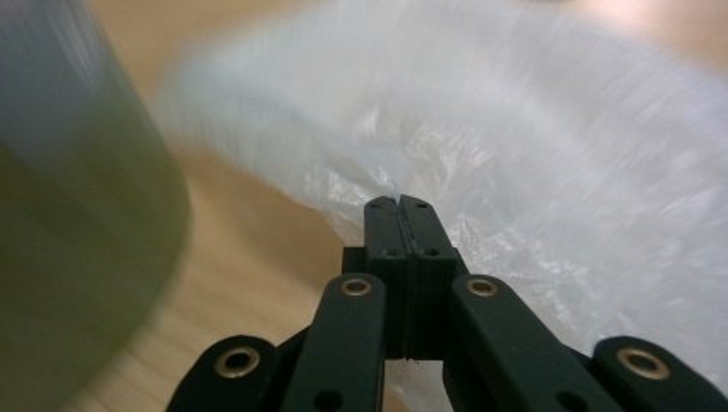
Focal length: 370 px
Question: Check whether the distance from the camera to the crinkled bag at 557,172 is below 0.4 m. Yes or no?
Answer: Yes.

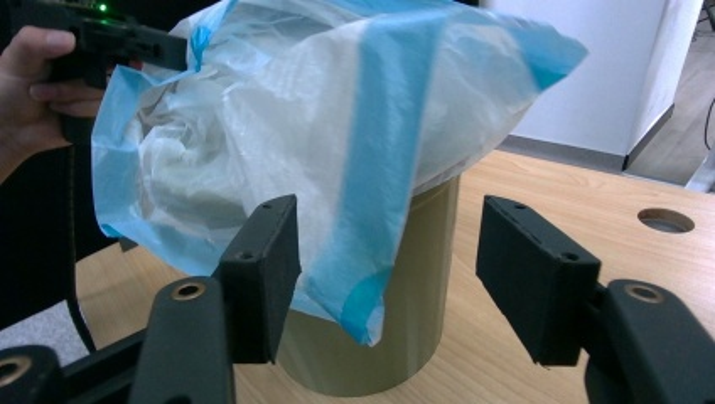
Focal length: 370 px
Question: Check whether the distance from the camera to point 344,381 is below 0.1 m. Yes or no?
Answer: No.

